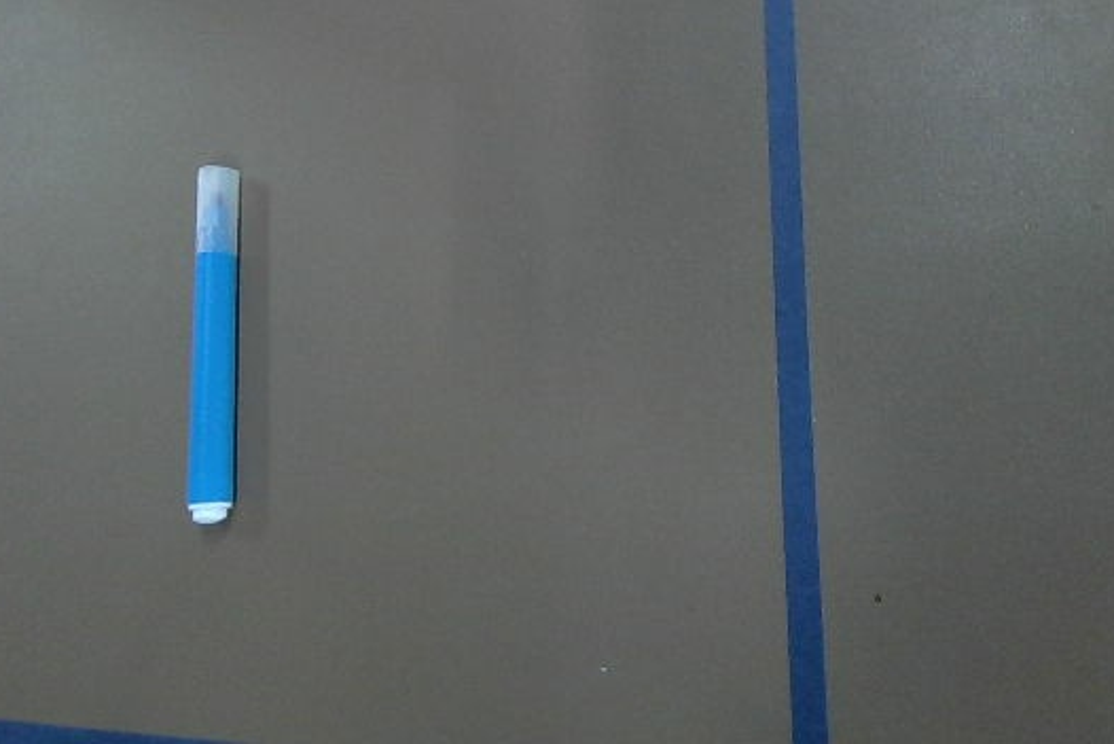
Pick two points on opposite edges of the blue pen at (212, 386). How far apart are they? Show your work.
Actual size ≈ 13.5 cm
Endpoints: (210, 522), (217, 166)
Apparent size = sqrt((217 - 210)^2 + (522 - 166)^2) = 356 px
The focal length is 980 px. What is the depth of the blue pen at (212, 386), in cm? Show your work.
Distance from the camera = focal length * actual size / apparent size = 980 * 13.5 / 356 = 37.2 cm
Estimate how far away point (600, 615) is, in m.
0.303
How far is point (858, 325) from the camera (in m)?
0.302
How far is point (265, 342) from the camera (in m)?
0.368
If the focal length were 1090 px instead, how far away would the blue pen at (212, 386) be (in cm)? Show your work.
Distance from the camera = focal length * actual size / apparent size = 1090 * 13.5 / 356 = 41.3 cm
